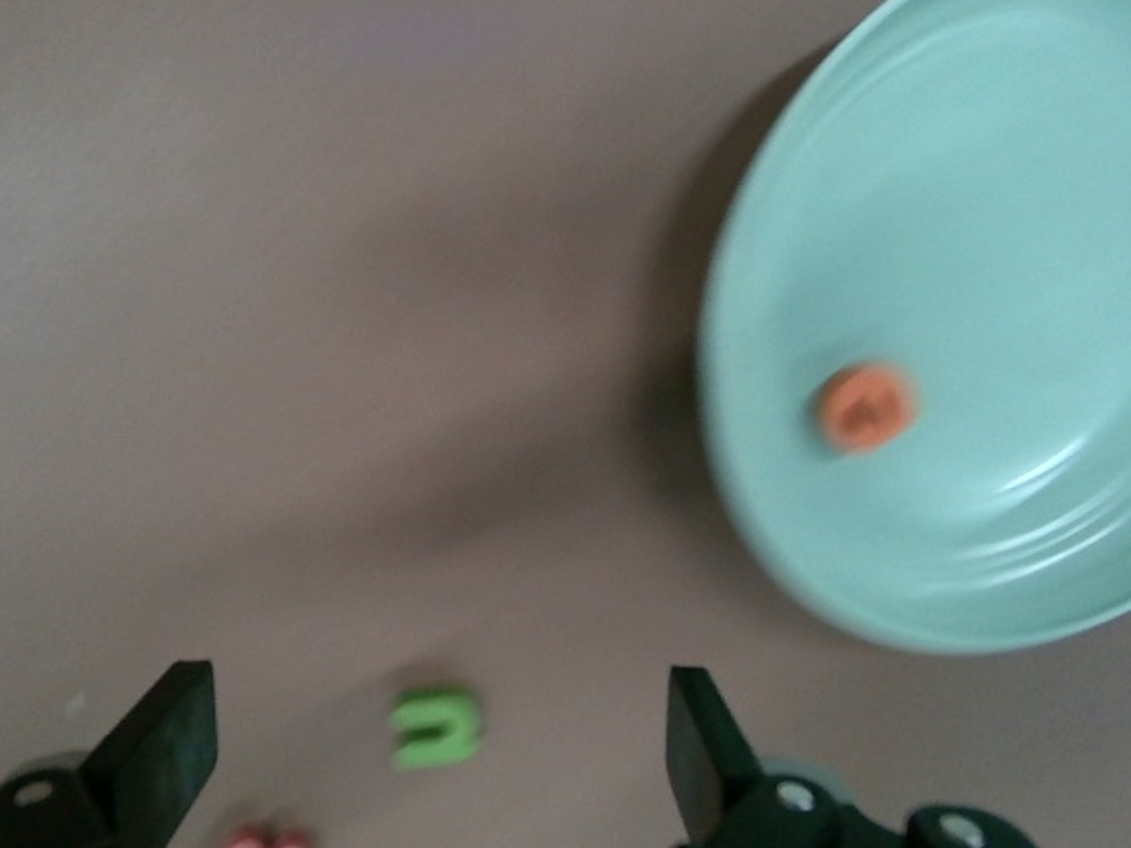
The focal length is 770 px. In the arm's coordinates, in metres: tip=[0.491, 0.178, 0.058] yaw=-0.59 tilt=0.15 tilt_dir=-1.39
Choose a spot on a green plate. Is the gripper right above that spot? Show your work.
Green plate: pixel (972, 184)
Spot straight below the gripper: (435, 553)
Gap right in the image: about 0.153 m
Gap up in the image: about 0.105 m
Image right, in the arm's axes = (cos(yaw), sin(yaw)) = (cos(-0.59), sin(-0.59)) = (0.831, -0.556)
Image up, in the arm's axes = (-sin(yaw), cos(yaw)) = (0.556, 0.831)
Move = gap right * image right + gap up * image up = 0.153 * (0.831, -0.556) + 0.105 * (0.556, 0.831) = (0.186, 0.002) m
Goal = tip + move = (0.491, 0.178) + (0.186, 0.002) = (0.677, 0.180) m
Distance to move = sqrt(0.186^2 + 0.002^2) = 0.186 m
Lined up (within 0.02 m)? 0.186 >= 0.02, so no
